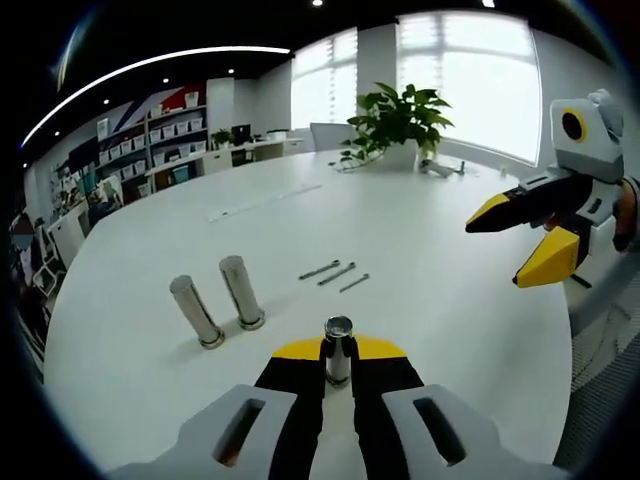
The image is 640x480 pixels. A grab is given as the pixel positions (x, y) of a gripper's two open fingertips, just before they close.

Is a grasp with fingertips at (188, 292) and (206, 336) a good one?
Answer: Yes

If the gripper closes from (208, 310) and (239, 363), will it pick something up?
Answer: No

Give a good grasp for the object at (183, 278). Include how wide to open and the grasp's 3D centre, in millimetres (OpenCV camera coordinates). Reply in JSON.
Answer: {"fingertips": [[175, 326], [217, 300]], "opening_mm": 42, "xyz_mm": [-105, 52, 132]}

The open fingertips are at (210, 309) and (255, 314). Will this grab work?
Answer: No

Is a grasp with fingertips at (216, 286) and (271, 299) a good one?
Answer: Yes

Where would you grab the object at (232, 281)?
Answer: [[217, 301], [265, 284]]

